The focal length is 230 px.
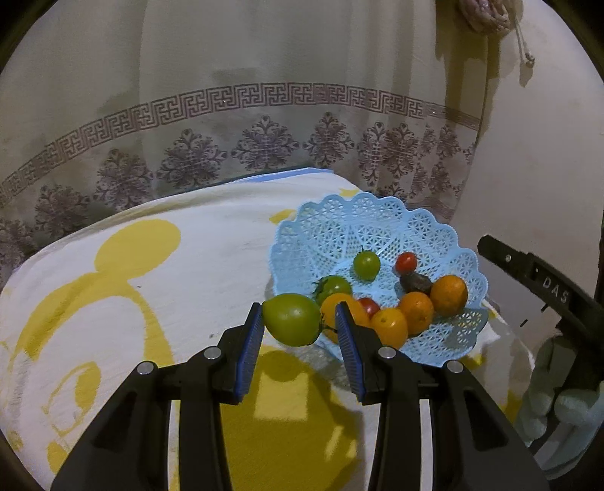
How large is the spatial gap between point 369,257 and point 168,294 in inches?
8.66

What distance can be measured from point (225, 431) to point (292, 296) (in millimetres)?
129

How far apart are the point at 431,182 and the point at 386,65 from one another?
1.953ft

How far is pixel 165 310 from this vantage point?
0.209m

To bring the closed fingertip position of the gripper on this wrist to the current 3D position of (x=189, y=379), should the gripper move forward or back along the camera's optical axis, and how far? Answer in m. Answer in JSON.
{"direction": "back", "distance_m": 0.072}

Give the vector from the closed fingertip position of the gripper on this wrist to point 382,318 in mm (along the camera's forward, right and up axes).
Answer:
(33, 63, -18)

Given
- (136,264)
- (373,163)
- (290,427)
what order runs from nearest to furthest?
(290,427) → (136,264) → (373,163)

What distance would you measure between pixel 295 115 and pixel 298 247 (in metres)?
0.338

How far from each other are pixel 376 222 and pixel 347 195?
0.378ft

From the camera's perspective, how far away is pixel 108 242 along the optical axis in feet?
0.917

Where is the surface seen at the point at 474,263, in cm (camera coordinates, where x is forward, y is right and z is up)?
(19.4, 18.5, -1.5)

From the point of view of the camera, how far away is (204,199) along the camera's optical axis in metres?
0.351

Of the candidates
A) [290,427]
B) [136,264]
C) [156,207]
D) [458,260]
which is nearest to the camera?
[290,427]

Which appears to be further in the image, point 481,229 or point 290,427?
point 481,229

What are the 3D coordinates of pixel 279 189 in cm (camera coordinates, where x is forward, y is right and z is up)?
(36.2, -3.1, 9.6)

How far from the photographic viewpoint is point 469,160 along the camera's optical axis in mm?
654

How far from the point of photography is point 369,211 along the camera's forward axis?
27.7 centimetres

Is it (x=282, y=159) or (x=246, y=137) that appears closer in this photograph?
(x=246, y=137)

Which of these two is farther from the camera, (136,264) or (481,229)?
(481,229)

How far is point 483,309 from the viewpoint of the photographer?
0.151 m

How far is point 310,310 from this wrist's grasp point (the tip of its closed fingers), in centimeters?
2.1

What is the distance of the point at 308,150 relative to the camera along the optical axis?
49.7 centimetres

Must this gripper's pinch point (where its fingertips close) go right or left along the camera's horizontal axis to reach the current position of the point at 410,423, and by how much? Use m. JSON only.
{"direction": "right", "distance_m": 0.029}

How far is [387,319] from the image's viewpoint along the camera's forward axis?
16.2 cm

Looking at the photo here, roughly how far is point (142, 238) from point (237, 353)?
1.009 feet

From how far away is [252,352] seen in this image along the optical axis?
87 millimetres

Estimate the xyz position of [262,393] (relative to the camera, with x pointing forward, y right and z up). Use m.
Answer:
(0.158, -0.030, -0.116)
